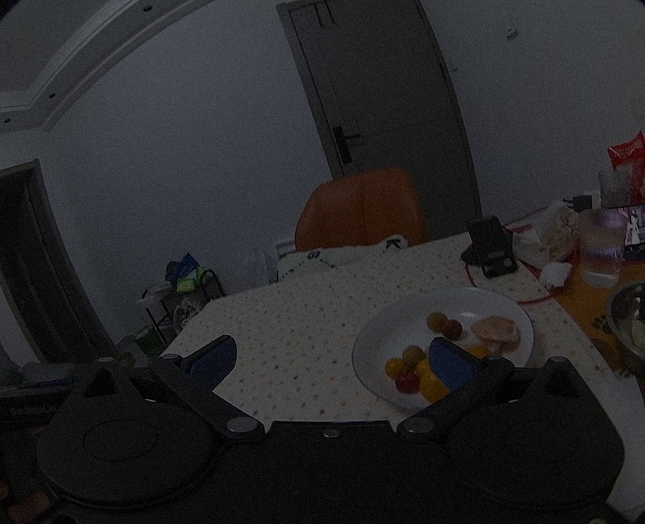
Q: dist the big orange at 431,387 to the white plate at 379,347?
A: Straight line: 11.3 cm.
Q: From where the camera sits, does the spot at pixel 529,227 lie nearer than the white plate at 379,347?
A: No.
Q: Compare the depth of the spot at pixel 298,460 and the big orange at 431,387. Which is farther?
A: The farther one is the big orange at 431,387.
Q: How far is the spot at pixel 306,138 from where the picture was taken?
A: 172.8 cm or so.
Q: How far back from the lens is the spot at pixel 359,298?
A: The camera is 53.5 cm from the spot at pixel 359,298.
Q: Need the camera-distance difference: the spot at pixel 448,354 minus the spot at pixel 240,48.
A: Around -139.6 cm, I think.
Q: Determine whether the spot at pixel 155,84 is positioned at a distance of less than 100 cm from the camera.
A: No.
